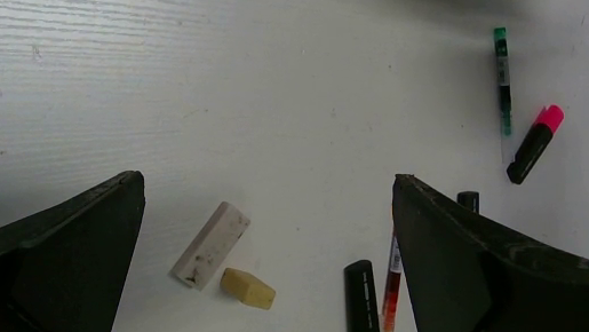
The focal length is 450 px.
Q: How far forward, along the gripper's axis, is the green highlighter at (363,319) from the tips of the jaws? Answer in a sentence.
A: The gripper's remaining advance to be level with the green highlighter at (363,319) is 1.2 in.
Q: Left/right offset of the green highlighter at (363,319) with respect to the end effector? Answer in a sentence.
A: Measured left/right from the fingertips, the green highlighter at (363,319) sits 2.8 in right.
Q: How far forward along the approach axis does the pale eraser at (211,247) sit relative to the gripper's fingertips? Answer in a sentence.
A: The along-axis distance from the fingertips to the pale eraser at (211,247) works out to 1.6 in.
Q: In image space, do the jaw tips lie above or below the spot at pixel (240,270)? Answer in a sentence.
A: In the image, the jaw tips are above the spot at pixel (240,270).
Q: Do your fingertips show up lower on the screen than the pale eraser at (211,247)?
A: No.
